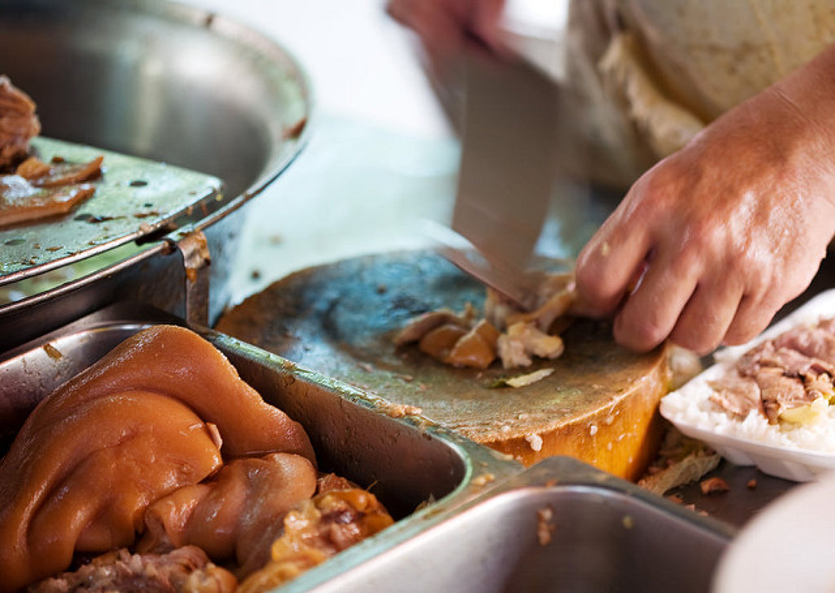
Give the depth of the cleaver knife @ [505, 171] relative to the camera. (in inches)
41 inches.
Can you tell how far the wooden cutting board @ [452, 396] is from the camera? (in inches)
38 inches.
